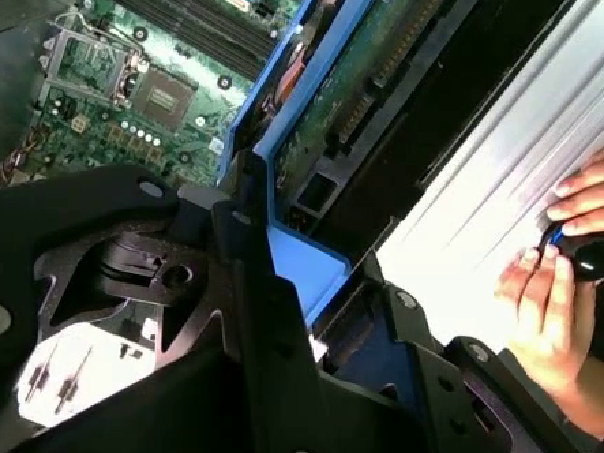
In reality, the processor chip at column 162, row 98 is 4.2 centimetres wide.
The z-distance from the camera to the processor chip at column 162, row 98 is 44.4 centimetres.
